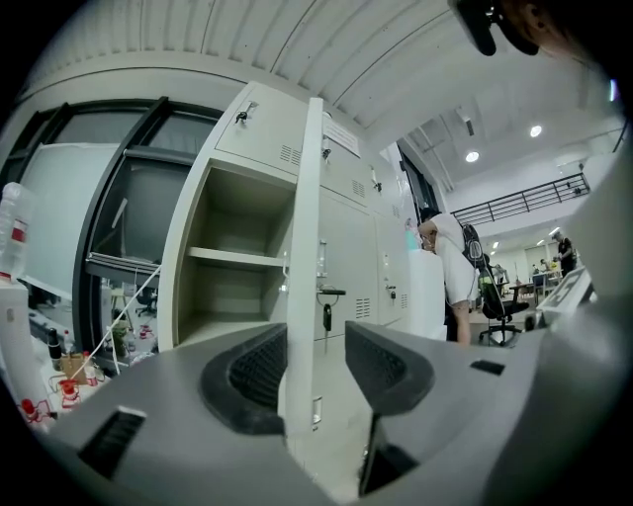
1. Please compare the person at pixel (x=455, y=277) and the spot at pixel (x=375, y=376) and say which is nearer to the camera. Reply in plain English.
Comparing the person at pixel (x=455, y=277) and the spot at pixel (x=375, y=376), the smaller distance from the camera belongs to the spot at pixel (x=375, y=376).
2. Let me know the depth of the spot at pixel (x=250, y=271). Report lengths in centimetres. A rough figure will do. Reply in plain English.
Measured from the camera, the spot at pixel (x=250, y=271) is 67 centimetres away.
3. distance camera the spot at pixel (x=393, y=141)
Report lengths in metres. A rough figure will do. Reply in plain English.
The depth of the spot at pixel (x=393, y=141) is 1.37 metres.
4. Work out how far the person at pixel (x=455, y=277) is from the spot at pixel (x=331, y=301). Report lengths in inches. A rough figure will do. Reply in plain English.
From the person at pixel (x=455, y=277) to the spot at pixel (x=331, y=301) it is 44 inches.
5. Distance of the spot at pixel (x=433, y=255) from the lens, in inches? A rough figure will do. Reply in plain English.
The spot at pixel (x=433, y=255) is at a depth of 33 inches.
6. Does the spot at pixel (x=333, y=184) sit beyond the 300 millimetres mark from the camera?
Yes
